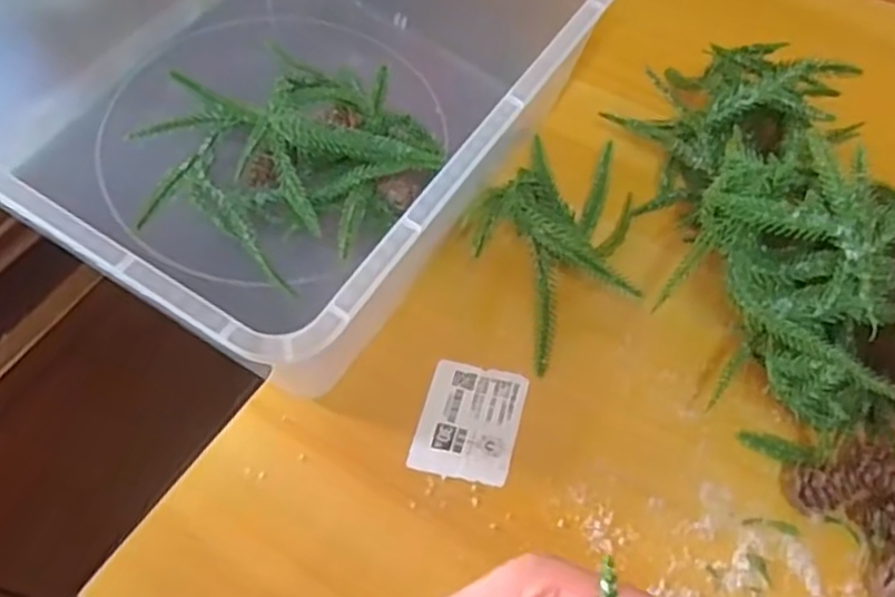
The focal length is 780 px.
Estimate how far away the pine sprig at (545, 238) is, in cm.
42.9
